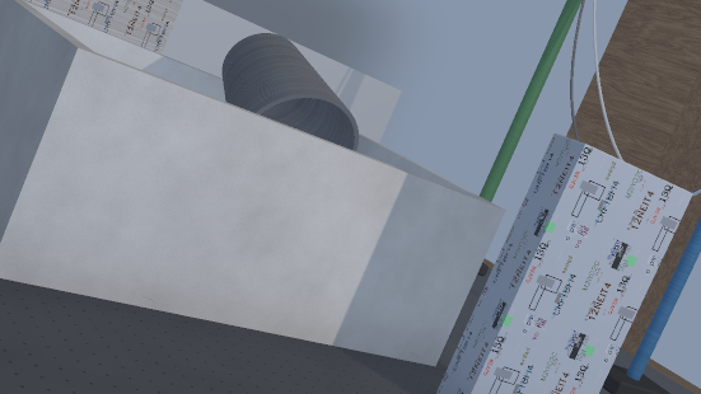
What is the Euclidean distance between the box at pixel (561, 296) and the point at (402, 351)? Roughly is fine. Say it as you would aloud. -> one hundred thirty-one millimetres
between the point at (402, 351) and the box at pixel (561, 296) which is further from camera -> the point at (402, 351)
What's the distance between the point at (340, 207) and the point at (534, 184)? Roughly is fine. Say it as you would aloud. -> one hundred nineteen millimetres
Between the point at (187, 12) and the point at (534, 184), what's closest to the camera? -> the point at (534, 184)
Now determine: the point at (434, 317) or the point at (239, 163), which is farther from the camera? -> the point at (434, 317)
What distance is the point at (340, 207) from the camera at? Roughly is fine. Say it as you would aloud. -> five hundred forty-two millimetres
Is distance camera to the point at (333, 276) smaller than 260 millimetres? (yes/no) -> no
